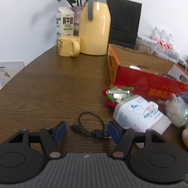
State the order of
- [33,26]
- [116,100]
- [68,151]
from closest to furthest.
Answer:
[68,151]
[116,100]
[33,26]

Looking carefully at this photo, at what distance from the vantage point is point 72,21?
0.450m

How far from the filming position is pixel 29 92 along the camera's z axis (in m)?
0.217

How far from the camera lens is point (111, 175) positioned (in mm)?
41

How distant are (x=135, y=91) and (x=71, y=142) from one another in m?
0.170

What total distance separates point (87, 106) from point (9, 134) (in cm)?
15.6

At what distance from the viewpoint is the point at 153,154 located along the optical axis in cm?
5.3

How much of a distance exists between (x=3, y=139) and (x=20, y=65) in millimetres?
869

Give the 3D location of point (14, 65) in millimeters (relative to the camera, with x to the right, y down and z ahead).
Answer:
(-716, -265, 753)

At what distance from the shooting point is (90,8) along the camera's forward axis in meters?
0.308

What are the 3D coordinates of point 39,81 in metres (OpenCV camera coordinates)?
(-0.141, -0.034, 0.256)

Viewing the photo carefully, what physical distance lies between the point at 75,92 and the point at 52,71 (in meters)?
0.122

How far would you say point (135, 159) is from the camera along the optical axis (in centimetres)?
5.2

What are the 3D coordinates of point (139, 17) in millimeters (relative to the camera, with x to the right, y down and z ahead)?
(250, -410, 432)

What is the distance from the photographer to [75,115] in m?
0.185

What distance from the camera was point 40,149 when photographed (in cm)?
12.3

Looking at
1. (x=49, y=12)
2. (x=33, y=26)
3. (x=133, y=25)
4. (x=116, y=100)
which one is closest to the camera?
(x=116, y=100)

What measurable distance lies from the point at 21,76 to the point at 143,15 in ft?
2.447

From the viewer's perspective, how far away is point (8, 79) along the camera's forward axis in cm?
84.3

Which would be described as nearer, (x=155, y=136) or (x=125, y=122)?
(x=155, y=136)

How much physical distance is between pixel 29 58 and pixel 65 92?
729 millimetres

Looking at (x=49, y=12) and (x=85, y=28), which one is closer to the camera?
(x=85, y=28)

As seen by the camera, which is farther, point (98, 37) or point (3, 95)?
point (98, 37)
